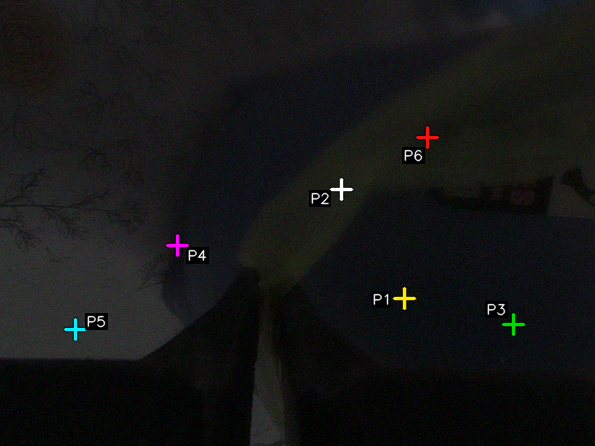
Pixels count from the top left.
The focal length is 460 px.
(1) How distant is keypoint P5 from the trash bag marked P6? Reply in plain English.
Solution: roughly 0.173 metres
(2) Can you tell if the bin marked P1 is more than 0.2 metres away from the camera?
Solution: no
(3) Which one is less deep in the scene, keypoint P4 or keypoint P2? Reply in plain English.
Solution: keypoint P2
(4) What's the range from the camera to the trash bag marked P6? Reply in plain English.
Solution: 0.137 metres, roughly.
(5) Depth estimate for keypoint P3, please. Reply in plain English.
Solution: It's 0.118 metres away.
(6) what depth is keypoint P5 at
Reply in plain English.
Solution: I'd say 0.205 metres.
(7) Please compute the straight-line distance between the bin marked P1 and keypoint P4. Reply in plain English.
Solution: Just about 0.146 metres.
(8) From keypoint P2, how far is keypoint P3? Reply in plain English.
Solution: Roughly 0.058 metres.
